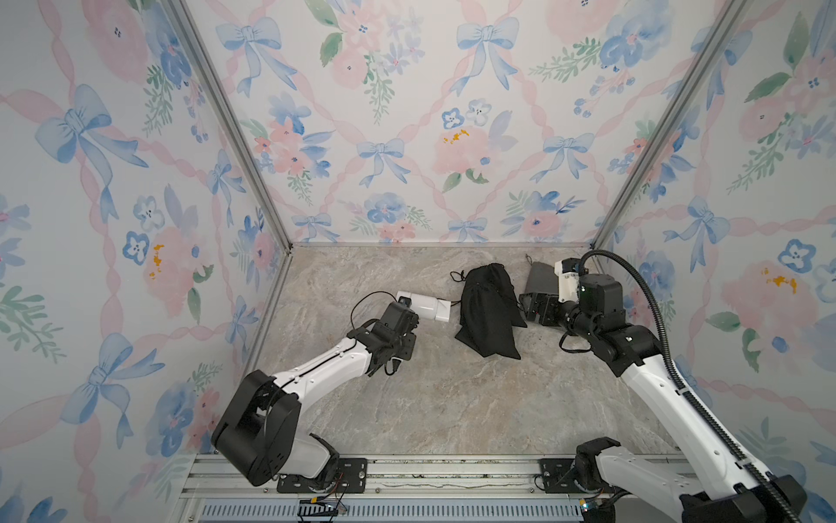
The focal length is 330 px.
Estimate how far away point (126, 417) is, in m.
0.589
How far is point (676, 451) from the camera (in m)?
0.810
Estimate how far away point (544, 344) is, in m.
0.973
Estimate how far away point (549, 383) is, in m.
0.903
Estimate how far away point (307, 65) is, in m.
0.808
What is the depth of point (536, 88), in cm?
84.7
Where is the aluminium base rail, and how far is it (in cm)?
(361, 488), 74.2 cm
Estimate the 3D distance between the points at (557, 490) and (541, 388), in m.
0.239
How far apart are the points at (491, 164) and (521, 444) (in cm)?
79.7
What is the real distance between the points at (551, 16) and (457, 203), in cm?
54.0
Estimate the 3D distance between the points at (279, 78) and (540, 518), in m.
1.208
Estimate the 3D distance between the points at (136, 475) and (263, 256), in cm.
66.2
